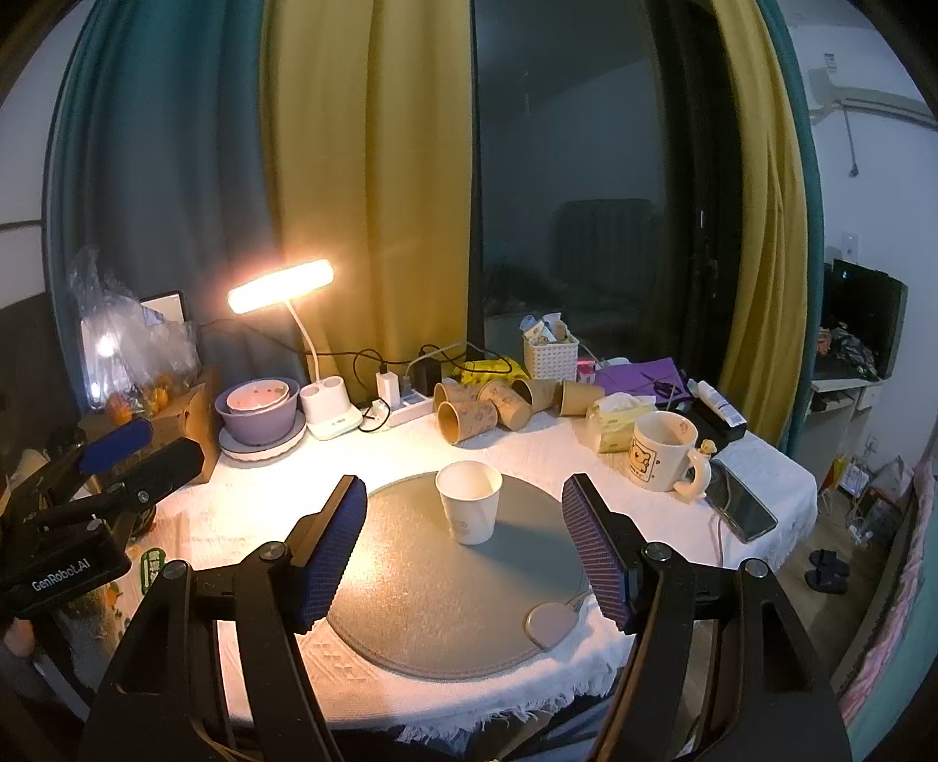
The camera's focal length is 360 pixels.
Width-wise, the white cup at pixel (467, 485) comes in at 61 millimeters.
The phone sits 360 millimeters from the camera.
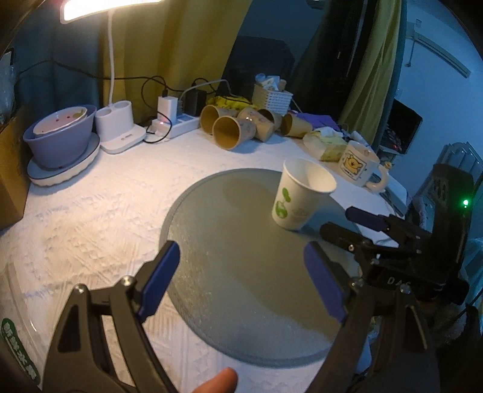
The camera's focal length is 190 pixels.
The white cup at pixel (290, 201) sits 216 millimeters from the camera.
